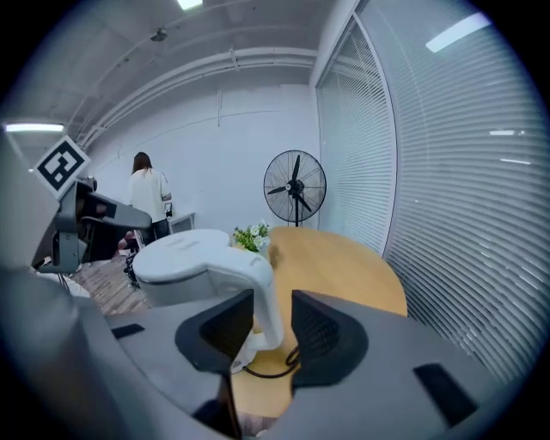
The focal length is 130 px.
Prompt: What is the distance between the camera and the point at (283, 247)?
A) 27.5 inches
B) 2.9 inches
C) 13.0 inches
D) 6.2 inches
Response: A

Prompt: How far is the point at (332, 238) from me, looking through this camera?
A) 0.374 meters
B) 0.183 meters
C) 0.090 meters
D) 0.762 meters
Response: D

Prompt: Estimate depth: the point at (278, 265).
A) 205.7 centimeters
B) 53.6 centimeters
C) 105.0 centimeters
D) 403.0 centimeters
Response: B

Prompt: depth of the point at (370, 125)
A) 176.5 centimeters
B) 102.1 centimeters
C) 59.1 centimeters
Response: C

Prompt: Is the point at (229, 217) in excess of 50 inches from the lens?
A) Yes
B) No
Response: A

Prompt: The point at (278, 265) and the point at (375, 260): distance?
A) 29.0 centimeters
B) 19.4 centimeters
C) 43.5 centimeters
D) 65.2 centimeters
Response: C

